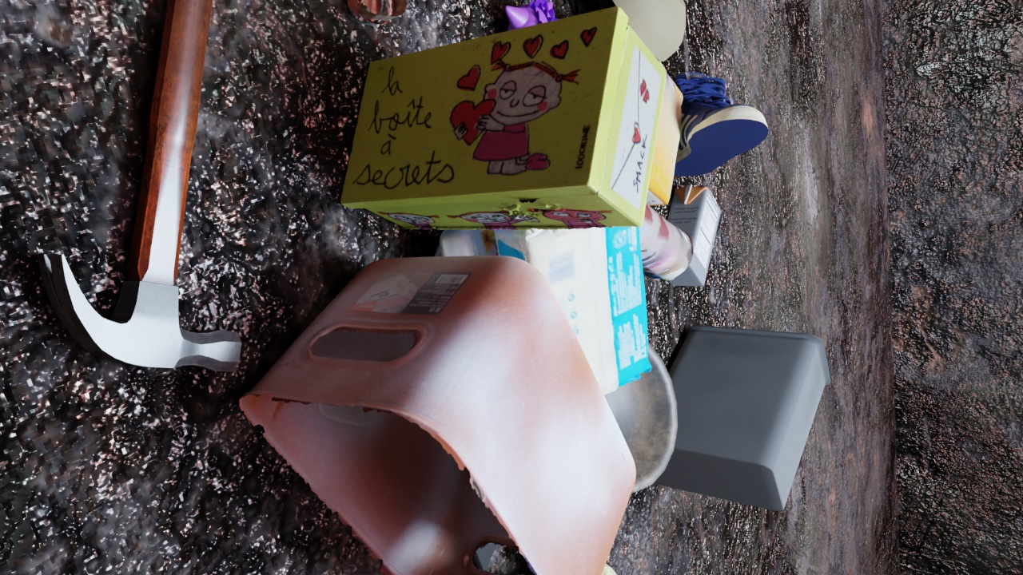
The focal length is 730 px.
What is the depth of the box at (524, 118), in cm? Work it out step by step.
Opposite edges: (356, 122), (657, 122)
Actual span ≈ 21.3 cm
Span in pixels = 657 - 356 = 301 px
Depth = focal length · actual span / span in pixels = 730 · 21.3 / 301 = 51.7 cm
